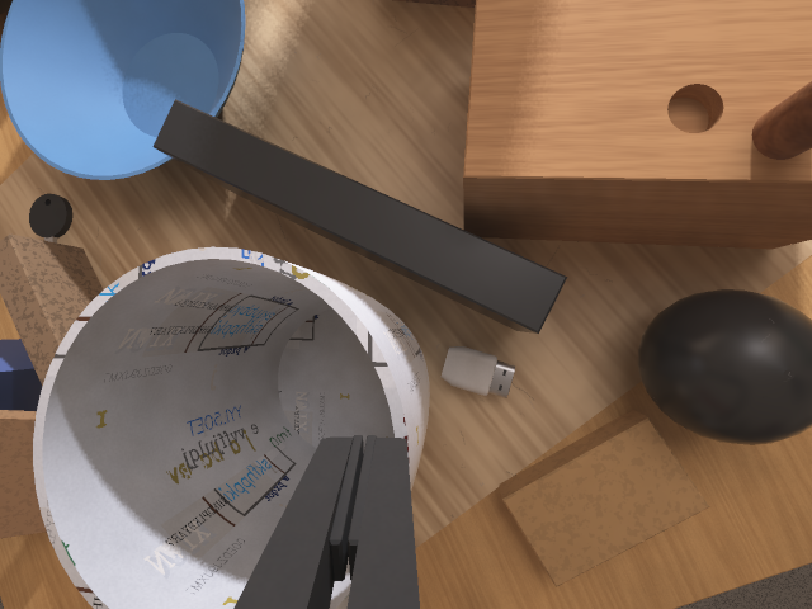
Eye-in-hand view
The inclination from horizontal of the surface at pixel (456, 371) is 6°.
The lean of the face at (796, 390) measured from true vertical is 80°.
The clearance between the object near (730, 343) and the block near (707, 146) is 2.3 cm.
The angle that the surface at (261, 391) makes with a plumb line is 8°.
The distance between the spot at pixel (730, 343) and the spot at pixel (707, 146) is 6.4 cm.
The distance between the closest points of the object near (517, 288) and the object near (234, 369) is 1.4 cm.
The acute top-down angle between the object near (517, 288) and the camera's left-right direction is 27°.
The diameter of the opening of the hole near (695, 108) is 1.4 cm.
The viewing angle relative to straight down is 9°.
